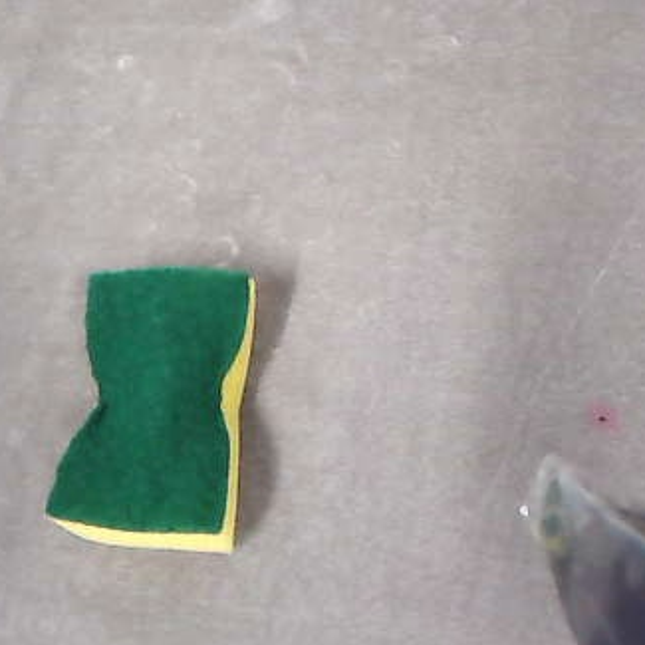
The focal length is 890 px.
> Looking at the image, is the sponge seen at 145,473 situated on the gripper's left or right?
Left.
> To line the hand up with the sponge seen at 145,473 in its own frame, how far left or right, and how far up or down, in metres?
Left 0.034m; down 0.094m.
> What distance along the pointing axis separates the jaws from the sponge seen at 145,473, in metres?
Roughly 0.156m.
